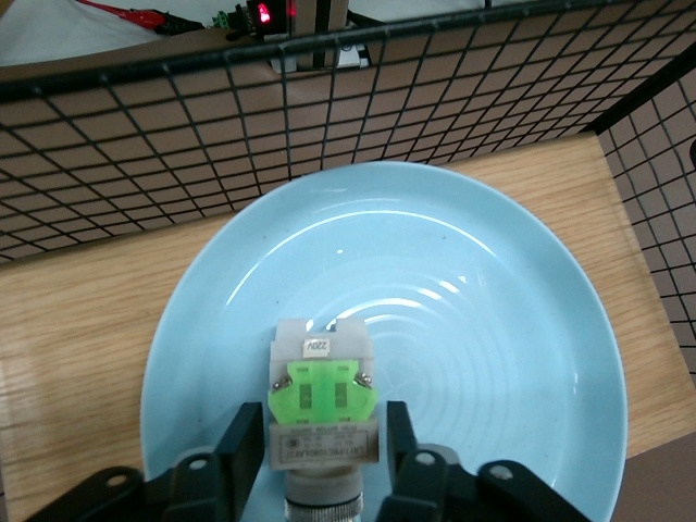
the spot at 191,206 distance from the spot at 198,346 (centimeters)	6.2
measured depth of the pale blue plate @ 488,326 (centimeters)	18.4
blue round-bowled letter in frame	no
